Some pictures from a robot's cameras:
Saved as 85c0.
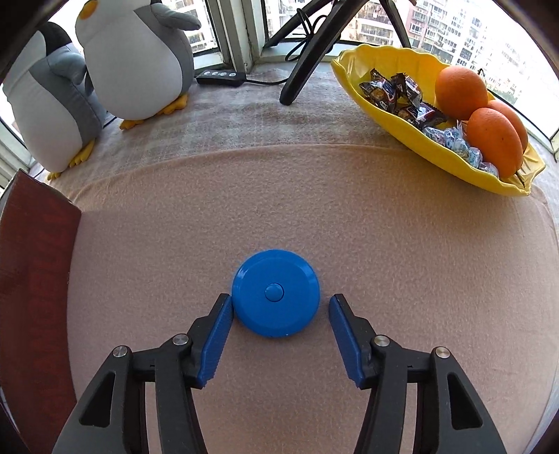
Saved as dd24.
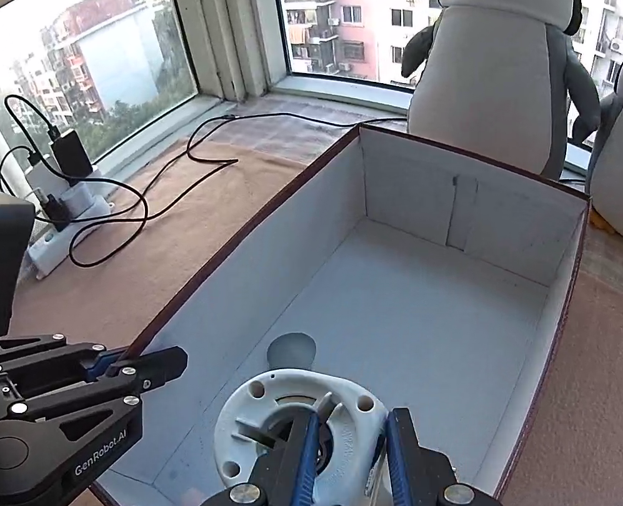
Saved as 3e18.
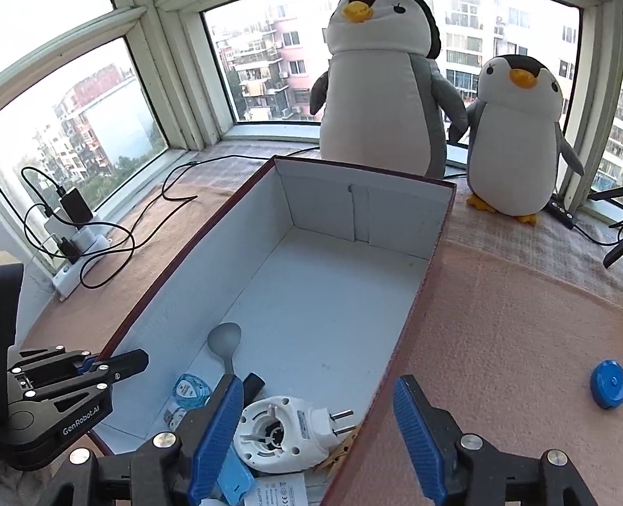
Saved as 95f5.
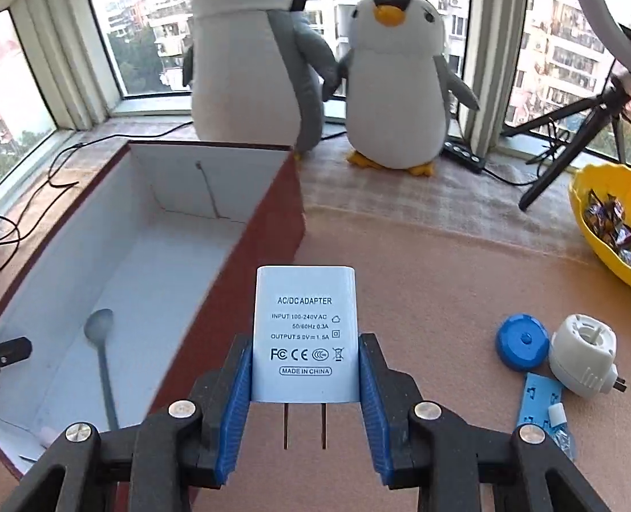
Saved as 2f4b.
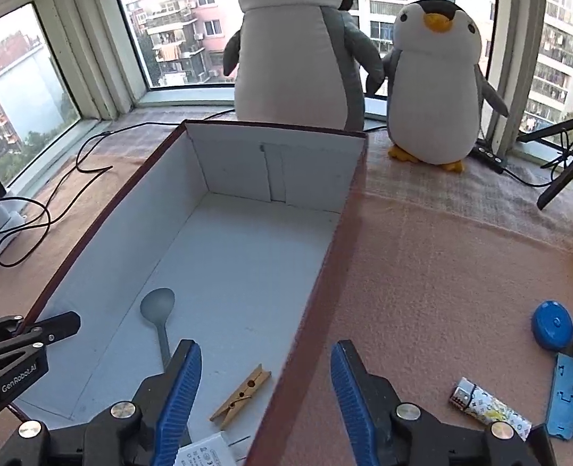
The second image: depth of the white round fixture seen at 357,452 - 101 mm
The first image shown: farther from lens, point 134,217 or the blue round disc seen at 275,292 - point 134,217
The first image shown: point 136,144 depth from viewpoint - 188 mm
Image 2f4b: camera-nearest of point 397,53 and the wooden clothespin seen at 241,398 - the wooden clothespin seen at 241,398
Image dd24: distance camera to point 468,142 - 356 mm
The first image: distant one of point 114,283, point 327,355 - point 114,283
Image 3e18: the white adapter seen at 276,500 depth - 159 mm
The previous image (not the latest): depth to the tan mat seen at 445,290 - 302 mm
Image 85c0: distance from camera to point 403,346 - 110 mm
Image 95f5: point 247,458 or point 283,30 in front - point 247,458
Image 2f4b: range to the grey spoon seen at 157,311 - 283 mm
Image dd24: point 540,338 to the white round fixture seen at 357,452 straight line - 170 mm
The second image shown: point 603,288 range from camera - 277 mm
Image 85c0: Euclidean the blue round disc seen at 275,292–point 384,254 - 75 mm
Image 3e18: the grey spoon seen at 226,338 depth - 283 mm
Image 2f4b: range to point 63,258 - 348 mm
